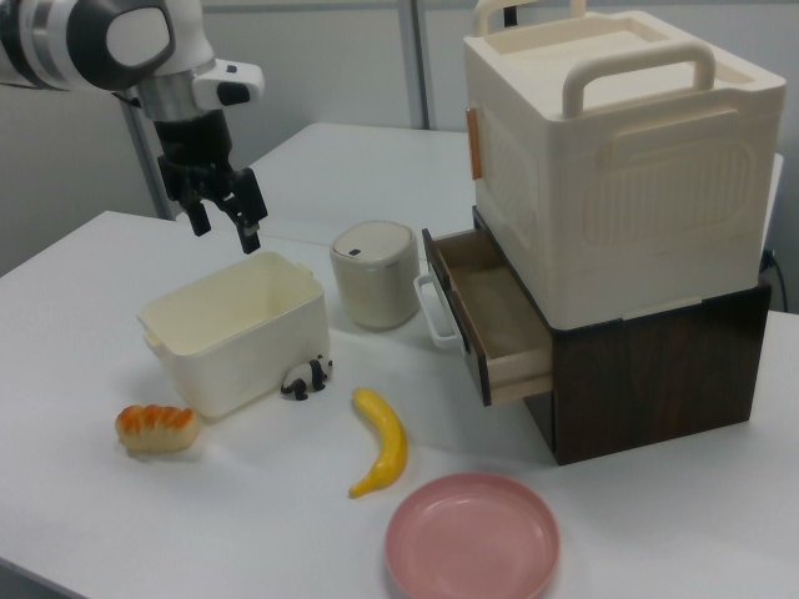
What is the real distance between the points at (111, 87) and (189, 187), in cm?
18.6
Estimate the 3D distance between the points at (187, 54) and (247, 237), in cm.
20.9
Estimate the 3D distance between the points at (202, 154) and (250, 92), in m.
0.09
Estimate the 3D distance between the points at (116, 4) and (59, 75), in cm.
8.4
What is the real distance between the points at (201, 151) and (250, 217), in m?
0.09
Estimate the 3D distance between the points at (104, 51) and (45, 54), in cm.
5.5
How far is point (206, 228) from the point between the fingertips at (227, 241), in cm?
4.4
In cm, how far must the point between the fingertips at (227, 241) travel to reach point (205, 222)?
4.6
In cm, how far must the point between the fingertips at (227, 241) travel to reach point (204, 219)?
4.8
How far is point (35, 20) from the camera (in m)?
0.67
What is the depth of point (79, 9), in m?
0.65
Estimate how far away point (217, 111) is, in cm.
82.4
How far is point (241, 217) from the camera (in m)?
0.85
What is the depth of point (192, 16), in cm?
74.8
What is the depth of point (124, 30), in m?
0.67
